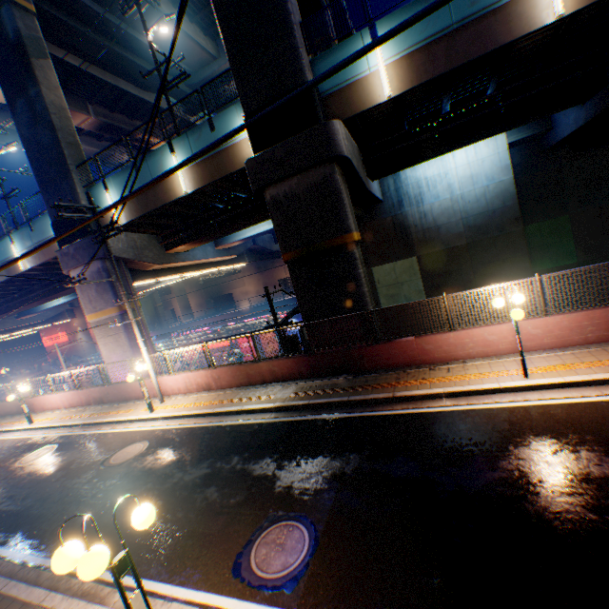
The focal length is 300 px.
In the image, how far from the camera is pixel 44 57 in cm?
1669

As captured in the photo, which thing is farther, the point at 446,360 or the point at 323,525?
the point at 446,360

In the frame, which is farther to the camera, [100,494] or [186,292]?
[186,292]

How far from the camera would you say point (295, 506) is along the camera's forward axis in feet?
20.1

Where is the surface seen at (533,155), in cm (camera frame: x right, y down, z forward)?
(1397, -909, 1859)

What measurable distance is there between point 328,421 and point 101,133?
123ft

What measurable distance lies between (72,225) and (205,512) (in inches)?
699

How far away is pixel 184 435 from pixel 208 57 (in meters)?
31.2

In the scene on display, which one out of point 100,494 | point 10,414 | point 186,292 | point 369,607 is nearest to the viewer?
point 369,607

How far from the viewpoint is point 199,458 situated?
8.99m

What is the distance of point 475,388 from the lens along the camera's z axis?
8102 mm

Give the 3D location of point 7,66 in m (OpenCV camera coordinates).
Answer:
(-16.16, -12.95, 16.55)

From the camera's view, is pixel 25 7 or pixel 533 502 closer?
pixel 533 502

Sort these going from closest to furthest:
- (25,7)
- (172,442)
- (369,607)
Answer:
1. (369,607)
2. (172,442)
3. (25,7)

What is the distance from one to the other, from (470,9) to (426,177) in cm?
960

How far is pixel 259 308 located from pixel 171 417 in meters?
27.1

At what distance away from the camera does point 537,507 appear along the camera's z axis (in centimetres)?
472

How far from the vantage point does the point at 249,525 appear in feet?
19.6

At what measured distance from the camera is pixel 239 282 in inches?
2527

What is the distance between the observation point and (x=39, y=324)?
4147 centimetres

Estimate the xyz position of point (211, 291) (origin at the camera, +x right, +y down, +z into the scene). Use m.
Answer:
(-20.49, -2.84, 67.25)

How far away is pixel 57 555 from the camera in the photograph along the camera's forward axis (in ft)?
10.7

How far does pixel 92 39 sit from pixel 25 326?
3608 centimetres
